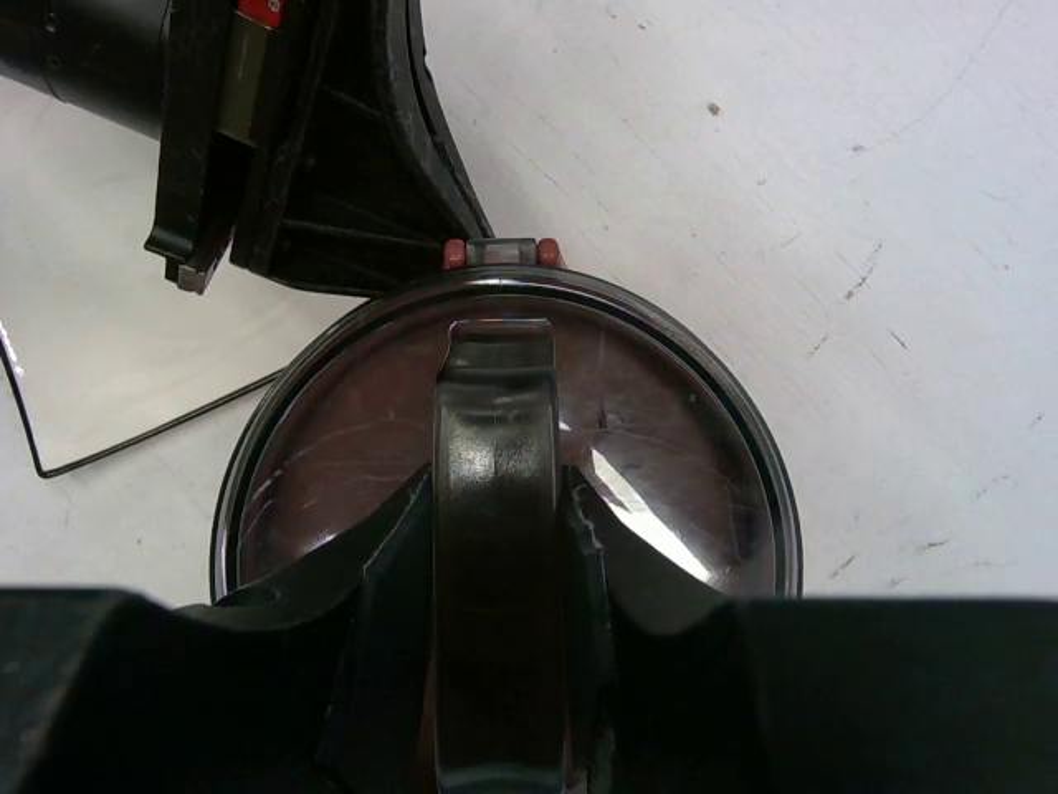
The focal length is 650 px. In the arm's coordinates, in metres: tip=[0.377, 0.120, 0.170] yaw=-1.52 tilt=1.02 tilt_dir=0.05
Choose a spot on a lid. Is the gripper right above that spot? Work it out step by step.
Lid: pixel (663, 430)
Where the gripper would land: (502, 478)
Offset right in the picture ≈ 0.039 m
Offset up in the picture ≈ 0.012 m
Picture right, in the arm's axes = (cos(yaw), sin(yaw)) = (cos(-1.52), sin(-1.52)) = (0.051, -0.999)
Picture up, in the arm's axes = (-sin(yaw), cos(yaw)) = (0.999, 0.051)
Move = offset right × picture right + offset up × picture up = 0.039 × (0.051, -0.999) + 0.012 × (0.999, 0.051) = (0.014, -0.038) m
New position = tip + move = (0.377, 0.120) + (0.014, -0.038) = (0.391, 0.082) m
Distance to move = √(0.014² + (-0.038)²) = 0.040 m
Lined up (within 0.02 m)? 0.040 ≥ 0.02, so no
